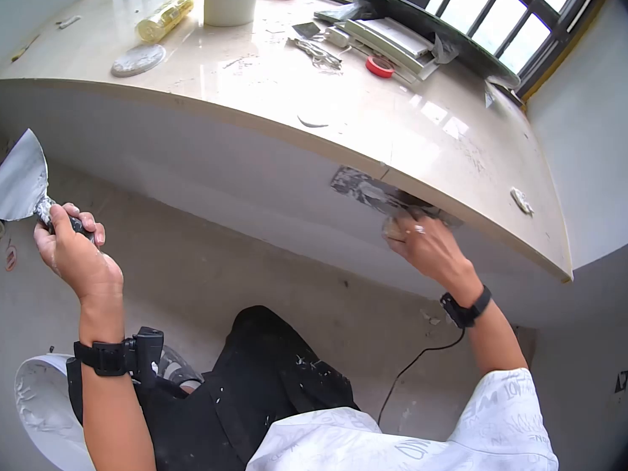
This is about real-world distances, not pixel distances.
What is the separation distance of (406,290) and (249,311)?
0.534 m

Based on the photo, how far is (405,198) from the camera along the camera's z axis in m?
0.423

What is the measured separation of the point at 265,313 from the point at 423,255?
42.3 cm

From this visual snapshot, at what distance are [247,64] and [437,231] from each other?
15.62 inches

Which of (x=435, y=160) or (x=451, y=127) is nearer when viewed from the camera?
(x=435, y=160)

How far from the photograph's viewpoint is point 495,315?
1.031ft

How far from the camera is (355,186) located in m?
0.419

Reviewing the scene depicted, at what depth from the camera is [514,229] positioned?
0.380m

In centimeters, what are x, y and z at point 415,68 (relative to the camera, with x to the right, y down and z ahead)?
(21.2, -33.1, 41.6)

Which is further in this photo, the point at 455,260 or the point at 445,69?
the point at 445,69

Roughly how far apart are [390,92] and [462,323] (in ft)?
1.374

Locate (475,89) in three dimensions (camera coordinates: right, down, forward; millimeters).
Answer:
(541, -466, 632)

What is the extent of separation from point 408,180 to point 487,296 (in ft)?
0.702

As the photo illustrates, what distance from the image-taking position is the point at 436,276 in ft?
1.183

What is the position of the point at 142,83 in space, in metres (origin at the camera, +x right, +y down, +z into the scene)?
(-0.260, -0.234, 0.284)

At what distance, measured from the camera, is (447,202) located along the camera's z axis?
363 mm

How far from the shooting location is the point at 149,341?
0.219 m

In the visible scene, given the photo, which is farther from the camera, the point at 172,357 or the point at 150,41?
the point at 172,357

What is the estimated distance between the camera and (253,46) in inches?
14.66

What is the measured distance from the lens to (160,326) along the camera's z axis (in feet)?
2.125

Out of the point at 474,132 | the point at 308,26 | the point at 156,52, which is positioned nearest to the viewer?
the point at 156,52

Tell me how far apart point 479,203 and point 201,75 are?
48.5 cm

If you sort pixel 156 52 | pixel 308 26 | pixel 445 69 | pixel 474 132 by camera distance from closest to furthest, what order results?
pixel 156 52
pixel 308 26
pixel 474 132
pixel 445 69
